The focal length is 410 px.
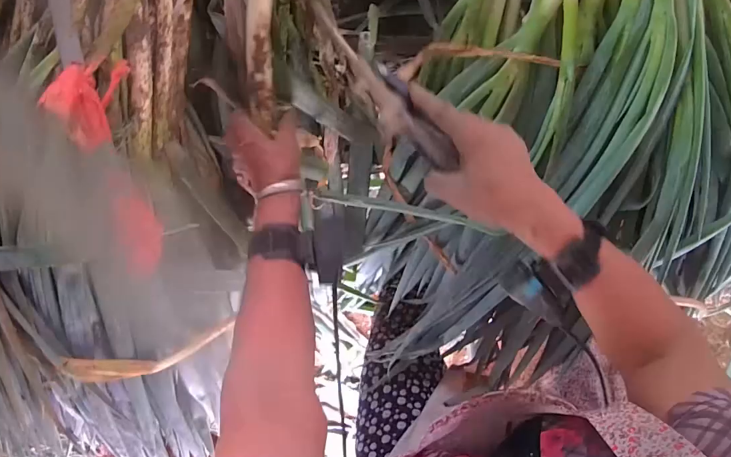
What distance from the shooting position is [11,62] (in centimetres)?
29.6

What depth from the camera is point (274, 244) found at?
1.270 feet

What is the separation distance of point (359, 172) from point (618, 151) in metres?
0.37

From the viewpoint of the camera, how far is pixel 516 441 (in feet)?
0.99

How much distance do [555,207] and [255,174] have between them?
293 millimetres

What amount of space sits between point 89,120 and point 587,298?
0.46 metres

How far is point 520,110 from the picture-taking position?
45.2 cm

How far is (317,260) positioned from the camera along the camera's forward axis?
0.41 metres

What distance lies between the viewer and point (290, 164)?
42.5 cm

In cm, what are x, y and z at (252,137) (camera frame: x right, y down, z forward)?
(-12.0, -9.7, 42.1)

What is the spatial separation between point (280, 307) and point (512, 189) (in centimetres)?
22.2

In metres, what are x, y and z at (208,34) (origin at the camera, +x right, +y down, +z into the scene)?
(-0.197, -0.244, 0.452)

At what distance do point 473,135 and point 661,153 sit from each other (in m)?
0.28

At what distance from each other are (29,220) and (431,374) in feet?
1.93

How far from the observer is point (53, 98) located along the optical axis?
262mm

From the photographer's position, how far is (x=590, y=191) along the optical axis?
1.356ft

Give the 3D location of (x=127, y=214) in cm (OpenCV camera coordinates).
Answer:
(-24.0, -0.8, 36.9)

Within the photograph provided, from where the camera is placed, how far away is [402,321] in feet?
2.33
